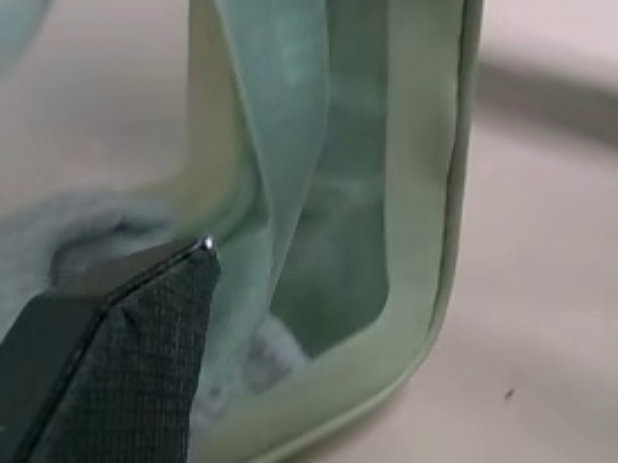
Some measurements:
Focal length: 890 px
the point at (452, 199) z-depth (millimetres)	228
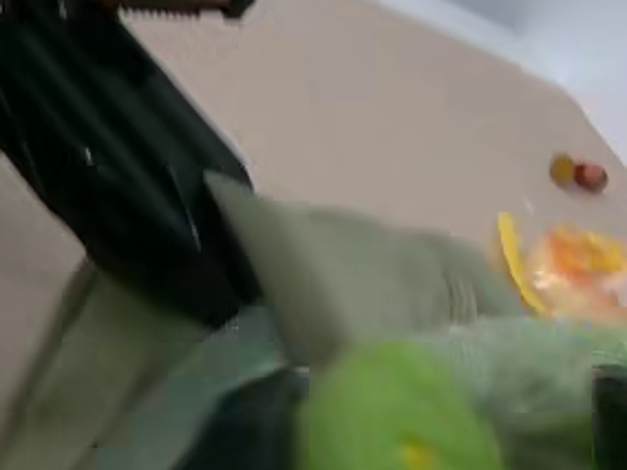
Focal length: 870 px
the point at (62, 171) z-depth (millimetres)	146
